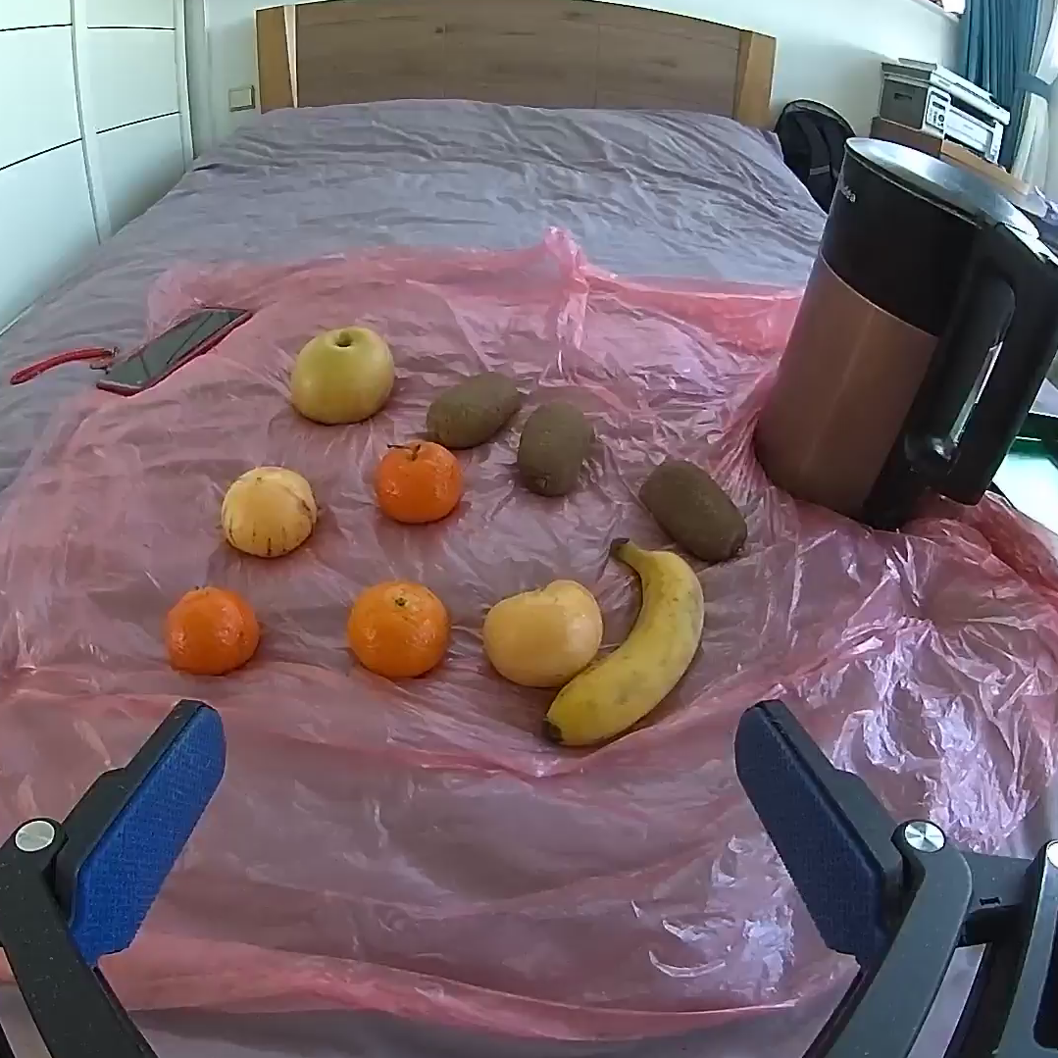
From the camera's view, to reach the kettle, which way must the yellow apple travel horizontally?
Answer:
Right
in this photo, which way does the phone have to slide to end up at the banana: right or left?
Answer:
Right
To drag the kettle across to the banana, does it go up or down in the image?
Answer:
Down
